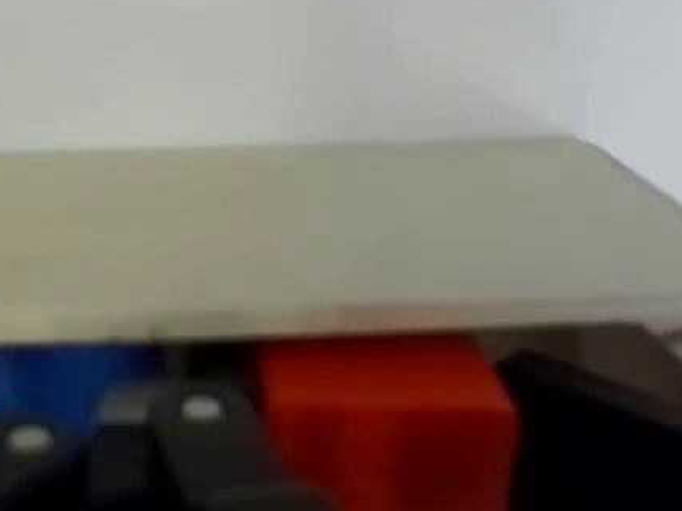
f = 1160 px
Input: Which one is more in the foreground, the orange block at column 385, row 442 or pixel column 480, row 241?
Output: the orange block at column 385, row 442
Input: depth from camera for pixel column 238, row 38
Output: ~186 mm
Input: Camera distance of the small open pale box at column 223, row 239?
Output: ~160 mm
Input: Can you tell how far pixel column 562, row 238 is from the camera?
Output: ~170 mm
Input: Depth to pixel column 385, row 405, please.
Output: ~138 mm
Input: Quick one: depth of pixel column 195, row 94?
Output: ~188 mm
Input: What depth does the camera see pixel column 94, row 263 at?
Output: ~152 mm
